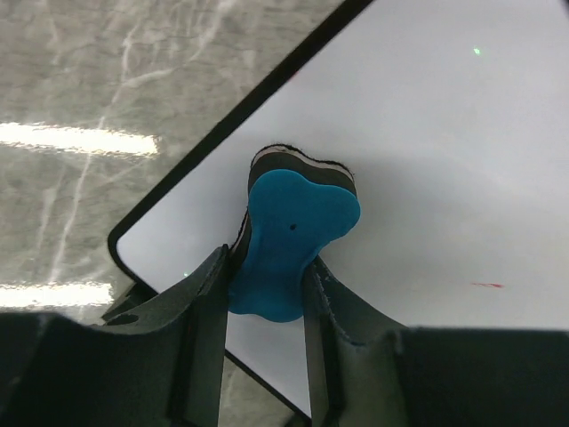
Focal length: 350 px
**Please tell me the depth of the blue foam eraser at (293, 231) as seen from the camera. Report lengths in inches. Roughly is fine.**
5 in.

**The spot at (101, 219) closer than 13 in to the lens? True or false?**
True.

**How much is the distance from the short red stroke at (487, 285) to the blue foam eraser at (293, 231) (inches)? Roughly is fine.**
Best guess: 4 in.

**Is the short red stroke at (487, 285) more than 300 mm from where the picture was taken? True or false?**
False.

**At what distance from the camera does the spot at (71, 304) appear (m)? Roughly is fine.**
About 0.20 m from the camera.

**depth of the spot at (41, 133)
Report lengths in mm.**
It's 188 mm away.

